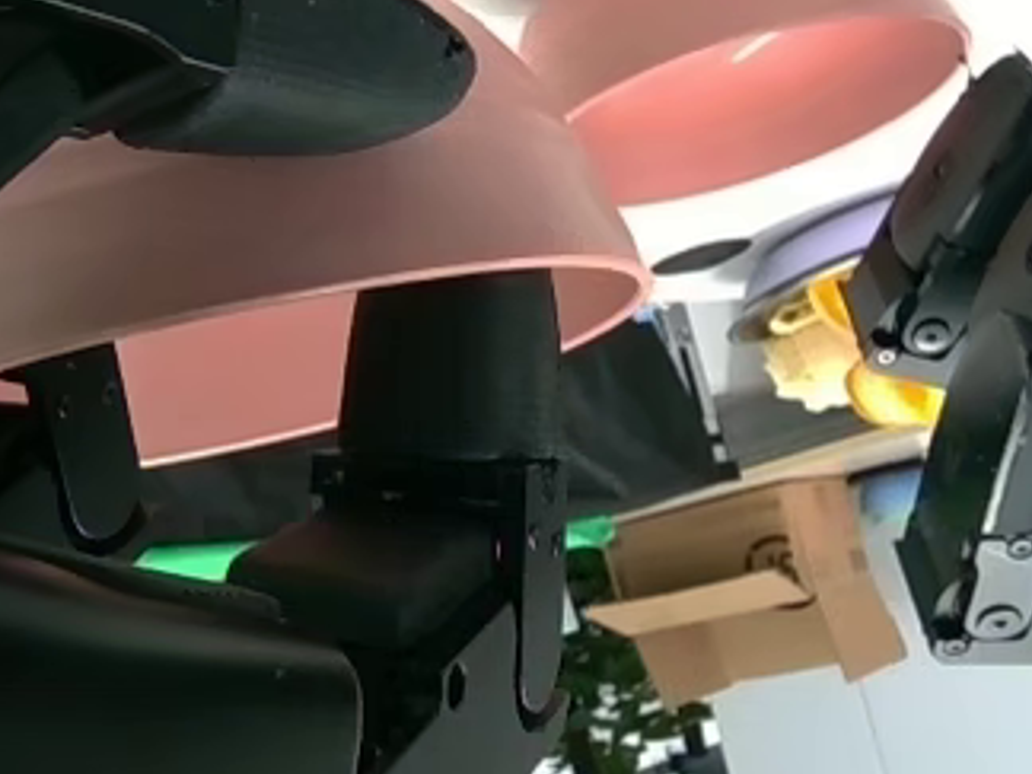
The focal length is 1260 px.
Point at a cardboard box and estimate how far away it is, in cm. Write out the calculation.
Location: (746, 587)
Edges: (590, 610), (868, 572)
Span in the image = √((868 - 590)² + (610 - 572)²) = 281 px
True span ≈ 47.5 cm
Distance from the camera = focal length × true span / span in the image = 1260 × 47.5 / 281 = 213.0 cm
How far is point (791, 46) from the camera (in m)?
0.359
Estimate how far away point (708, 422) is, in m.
1.140
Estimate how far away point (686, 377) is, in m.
1.145
